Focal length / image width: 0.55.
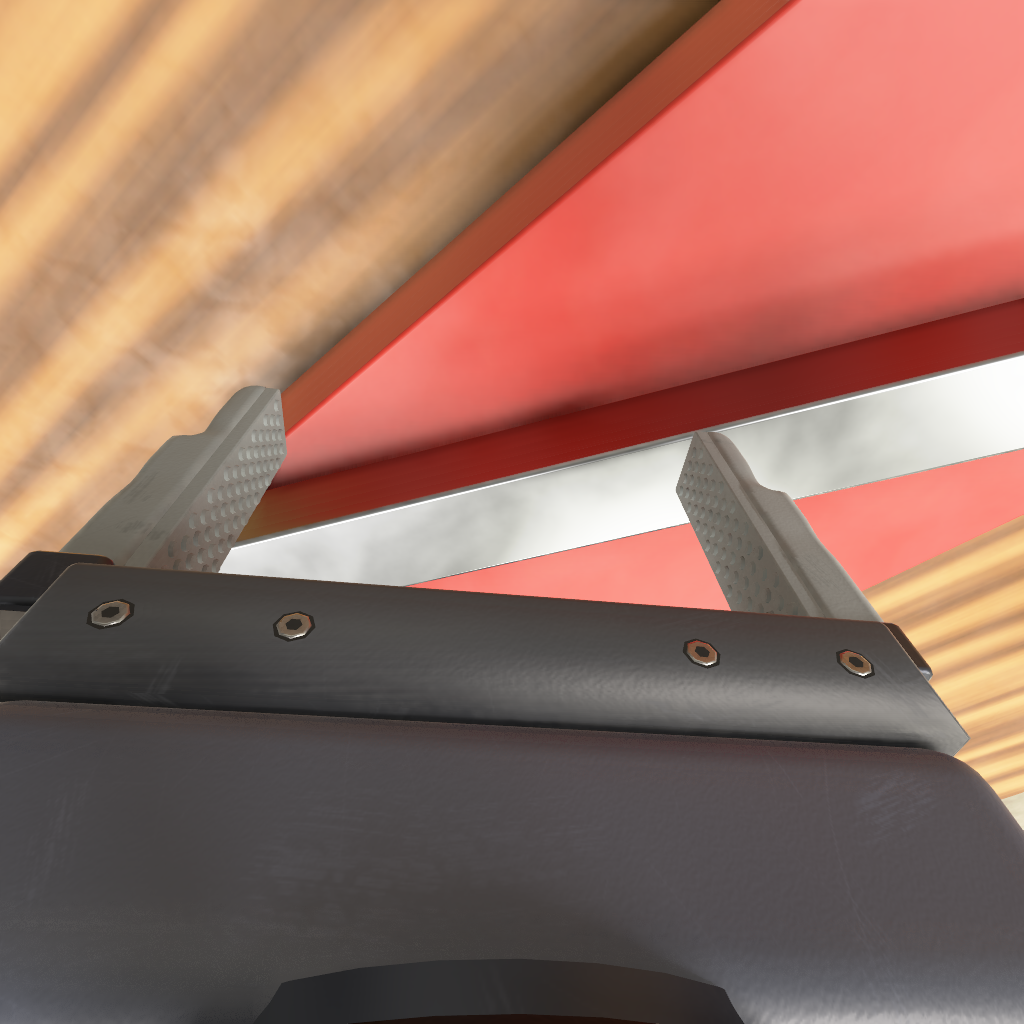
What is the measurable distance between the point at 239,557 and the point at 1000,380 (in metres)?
0.25

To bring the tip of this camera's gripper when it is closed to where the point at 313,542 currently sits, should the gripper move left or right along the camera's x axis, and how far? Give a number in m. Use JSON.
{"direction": "left", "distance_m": 0.063}

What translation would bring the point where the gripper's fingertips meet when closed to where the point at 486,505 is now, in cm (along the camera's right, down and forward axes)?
(-0.2, 1.7, 3.3)

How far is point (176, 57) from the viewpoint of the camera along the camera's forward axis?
0.25 metres

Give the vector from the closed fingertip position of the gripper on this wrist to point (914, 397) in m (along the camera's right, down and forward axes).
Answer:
(0.127, -0.015, 0.014)

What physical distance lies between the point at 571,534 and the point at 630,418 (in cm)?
4.5

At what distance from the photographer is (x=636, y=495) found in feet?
0.64

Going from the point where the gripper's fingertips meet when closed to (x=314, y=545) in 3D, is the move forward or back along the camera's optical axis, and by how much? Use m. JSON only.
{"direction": "forward", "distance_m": 0.041}

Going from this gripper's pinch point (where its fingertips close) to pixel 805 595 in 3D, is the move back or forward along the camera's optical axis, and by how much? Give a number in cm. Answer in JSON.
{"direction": "back", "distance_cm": 5.5}

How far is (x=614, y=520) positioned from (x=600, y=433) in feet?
0.10

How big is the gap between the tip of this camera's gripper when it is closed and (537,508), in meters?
0.04

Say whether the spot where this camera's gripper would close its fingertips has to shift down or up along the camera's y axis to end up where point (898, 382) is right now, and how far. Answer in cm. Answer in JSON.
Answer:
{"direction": "up", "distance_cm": 1.9}

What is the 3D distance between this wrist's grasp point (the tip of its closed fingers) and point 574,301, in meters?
0.07

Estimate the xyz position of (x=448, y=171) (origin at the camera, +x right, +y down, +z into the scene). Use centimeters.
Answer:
(-3.0, -16.0, 27.5)

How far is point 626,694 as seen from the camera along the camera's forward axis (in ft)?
0.22

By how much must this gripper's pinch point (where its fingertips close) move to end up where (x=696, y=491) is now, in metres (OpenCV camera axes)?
(0.055, 0.014, -0.006)

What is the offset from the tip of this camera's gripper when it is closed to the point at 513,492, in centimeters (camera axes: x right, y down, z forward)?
(0.7, 1.3, 3.0)

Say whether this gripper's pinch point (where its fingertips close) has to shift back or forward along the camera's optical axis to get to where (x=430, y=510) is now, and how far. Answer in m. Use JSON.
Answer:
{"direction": "forward", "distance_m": 0.034}

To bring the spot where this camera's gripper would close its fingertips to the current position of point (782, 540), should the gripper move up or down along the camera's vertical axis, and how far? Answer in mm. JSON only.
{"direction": "down", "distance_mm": 25}

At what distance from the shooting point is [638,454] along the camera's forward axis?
0.609 feet
